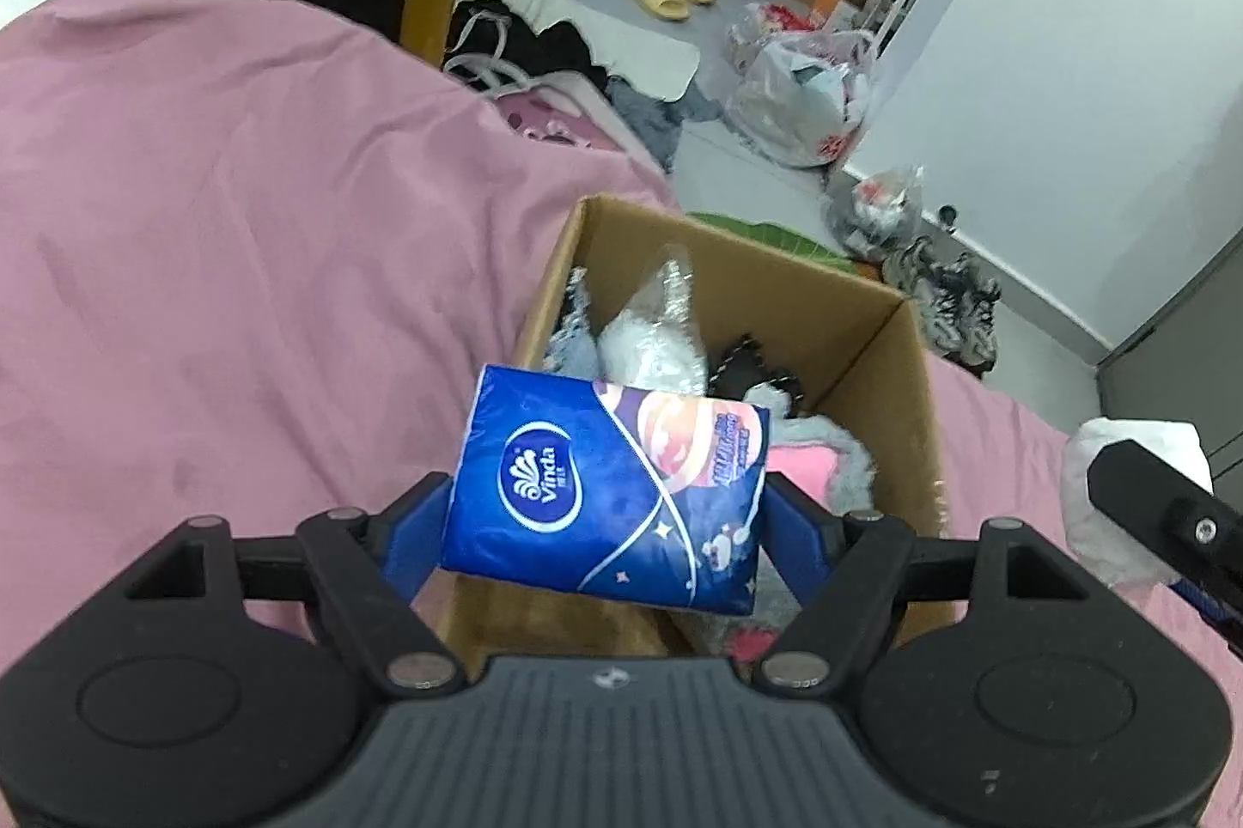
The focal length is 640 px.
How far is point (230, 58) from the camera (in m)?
0.34
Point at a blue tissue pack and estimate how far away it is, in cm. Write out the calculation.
Location: (609, 489)
Endpoints: (457, 468), (757, 514)
Apparent size = sqrt((757 - 457)**2 + (514 - 468)**2) = 304 px
Real size ~ 6.5 cm
Depth = focal length * real size / apparent size = 640 * 6.5 / 304 = 13.7 cm
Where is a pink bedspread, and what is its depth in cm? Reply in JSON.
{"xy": [188, 291], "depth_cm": 26.0}
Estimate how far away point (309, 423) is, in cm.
24.7
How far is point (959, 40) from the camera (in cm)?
97.4
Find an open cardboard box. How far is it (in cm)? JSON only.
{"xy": [884, 360], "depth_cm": 26.7}
